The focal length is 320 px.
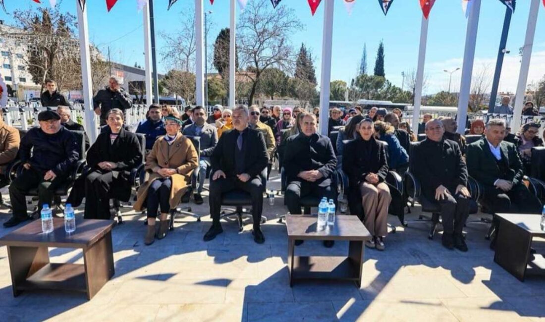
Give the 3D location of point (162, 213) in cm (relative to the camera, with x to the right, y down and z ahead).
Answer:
(-117, 56, 343)

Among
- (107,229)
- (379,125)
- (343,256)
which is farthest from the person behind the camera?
(379,125)

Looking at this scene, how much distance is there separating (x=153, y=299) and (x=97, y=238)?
0.60m

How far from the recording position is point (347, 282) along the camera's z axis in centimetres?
262

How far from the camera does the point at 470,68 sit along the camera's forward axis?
5.08 meters

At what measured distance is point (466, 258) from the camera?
10.3 ft

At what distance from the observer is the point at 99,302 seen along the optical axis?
2291 mm

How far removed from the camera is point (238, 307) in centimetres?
227

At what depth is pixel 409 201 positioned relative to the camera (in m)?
4.52

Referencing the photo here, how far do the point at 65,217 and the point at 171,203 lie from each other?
112 centimetres

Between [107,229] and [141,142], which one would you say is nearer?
[107,229]

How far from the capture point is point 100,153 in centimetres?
379

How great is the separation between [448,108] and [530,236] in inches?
922

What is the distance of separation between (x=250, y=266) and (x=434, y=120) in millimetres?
2595

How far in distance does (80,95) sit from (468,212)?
2878 centimetres

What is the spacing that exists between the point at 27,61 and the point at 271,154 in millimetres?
18275

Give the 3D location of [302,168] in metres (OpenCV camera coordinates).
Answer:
(0.35, 0.09, 3.72)

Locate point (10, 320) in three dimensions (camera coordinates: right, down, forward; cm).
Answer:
(-171, 104, 209)

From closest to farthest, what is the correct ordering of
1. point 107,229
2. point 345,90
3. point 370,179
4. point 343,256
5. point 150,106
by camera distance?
1. point 107,229
2. point 343,256
3. point 370,179
4. point 150,106
5. point 345,90

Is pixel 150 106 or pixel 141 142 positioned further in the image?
pixel 150 106

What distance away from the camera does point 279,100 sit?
22828mm

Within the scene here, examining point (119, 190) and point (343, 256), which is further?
point (119, 190)

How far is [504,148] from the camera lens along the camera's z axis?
380cm
